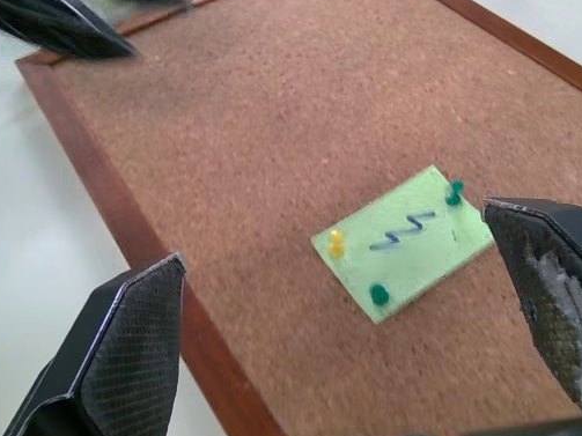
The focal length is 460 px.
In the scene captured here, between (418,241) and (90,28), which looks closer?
(90,28)

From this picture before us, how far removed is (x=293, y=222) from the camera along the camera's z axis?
234mm

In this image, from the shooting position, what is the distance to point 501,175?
0.259 meters

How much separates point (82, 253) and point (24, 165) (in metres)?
0.072

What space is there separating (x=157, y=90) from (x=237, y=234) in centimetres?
12.0

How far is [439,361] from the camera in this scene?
0.648 feet

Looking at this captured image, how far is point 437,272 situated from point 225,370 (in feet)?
0.363

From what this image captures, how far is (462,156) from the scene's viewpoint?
0.265 metres

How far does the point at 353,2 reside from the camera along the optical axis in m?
0.348

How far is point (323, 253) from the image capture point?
0.223 metres

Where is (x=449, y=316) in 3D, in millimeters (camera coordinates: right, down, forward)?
(73, 46, 210)

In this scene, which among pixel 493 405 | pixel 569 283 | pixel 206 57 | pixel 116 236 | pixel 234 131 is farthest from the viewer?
pixel 206 57

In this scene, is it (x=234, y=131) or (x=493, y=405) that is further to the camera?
(x=234, y=131)

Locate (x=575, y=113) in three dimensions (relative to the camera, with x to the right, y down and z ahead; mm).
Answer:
(183, -67, 289)

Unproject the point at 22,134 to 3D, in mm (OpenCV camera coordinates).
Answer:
(-158, -49, 267)

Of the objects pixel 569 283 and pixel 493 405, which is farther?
pixel 493 405

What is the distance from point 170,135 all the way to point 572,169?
23.5 centimetres

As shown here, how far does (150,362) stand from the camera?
8.1 centimetres

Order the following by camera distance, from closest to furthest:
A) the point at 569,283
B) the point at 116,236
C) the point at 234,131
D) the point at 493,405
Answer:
1. the point at 569,283
2. the point at 493,405
3. the point at 116,236
4. the point at 234,131

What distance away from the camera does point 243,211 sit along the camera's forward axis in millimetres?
237

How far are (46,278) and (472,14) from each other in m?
0.338

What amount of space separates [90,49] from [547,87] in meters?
0.280

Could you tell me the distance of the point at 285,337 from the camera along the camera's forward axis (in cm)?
20.0
